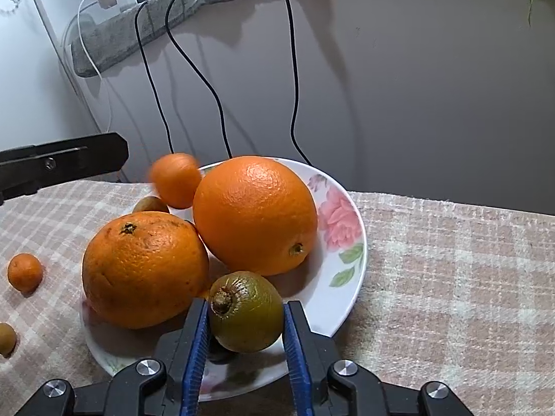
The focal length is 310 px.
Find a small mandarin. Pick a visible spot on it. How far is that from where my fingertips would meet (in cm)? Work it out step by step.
Where the fingertips would meet: pixel (245, 315), depth ≈ 12.9 cm
Small mandarin: pixel (176, 180), depth ≈ 19.4 cm
Forward = object depth − fingertip depth = 19.4 − 12.9 = 6.5 cm
Right of the fingertips ≈ -4.4 cm
Down from the fingertips ≈ -6.9 cm
Straight-line distance = √(forward² + right² + down²) = √(6.5² + (-4.4)² + (-6.9)²) = 10.5 cm
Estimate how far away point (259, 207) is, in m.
0.147
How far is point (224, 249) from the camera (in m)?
0.158
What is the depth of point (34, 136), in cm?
45.3
